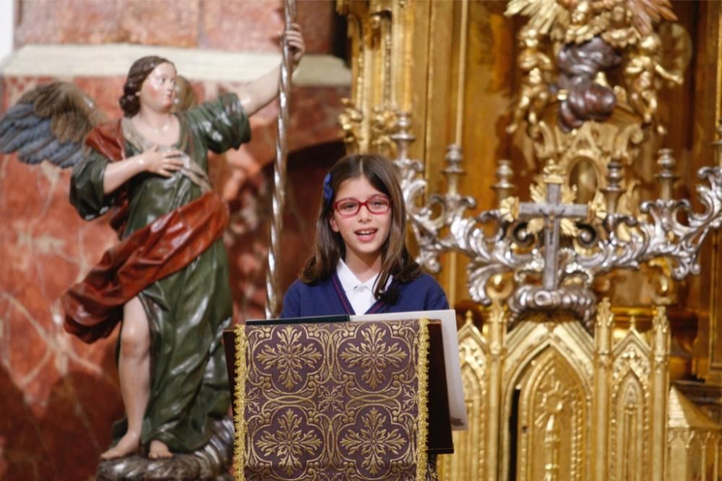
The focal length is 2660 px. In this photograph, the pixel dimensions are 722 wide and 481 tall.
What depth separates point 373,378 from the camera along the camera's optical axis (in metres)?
5.17

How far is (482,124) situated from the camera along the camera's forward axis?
34.5 ft

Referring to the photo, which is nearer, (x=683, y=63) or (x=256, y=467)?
(x=256, y=467)

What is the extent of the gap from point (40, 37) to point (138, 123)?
2.19 m

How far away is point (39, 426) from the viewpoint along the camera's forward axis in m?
11.5

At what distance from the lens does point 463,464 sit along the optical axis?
9.14 meters

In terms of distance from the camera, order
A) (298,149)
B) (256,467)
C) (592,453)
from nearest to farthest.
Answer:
1. (256,467)
2. (592,453)
3. (298,149)

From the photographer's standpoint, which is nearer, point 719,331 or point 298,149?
point 719,331

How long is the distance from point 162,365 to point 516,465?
133cm

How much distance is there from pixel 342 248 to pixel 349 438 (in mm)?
767

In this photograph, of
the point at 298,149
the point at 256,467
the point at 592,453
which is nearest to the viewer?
the point at 256,467

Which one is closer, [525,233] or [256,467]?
[256,467]

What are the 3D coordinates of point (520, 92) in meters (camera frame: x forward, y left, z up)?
(10.39, -0.62, 0.58)

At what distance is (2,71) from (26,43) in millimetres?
181

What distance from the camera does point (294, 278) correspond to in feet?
39.0

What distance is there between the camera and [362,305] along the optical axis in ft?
18.6

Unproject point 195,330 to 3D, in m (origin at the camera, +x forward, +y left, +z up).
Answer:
(9.58, 0.60, -0.32)

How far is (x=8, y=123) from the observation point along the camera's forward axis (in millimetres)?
10841

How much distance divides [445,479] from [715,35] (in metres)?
2.04

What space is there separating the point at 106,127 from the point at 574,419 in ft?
6.61

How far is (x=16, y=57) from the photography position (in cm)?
1170

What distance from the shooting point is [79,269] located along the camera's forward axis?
11.5 m

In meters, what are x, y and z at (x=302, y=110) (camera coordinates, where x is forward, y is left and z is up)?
(11.85, 0.26, 0.58)
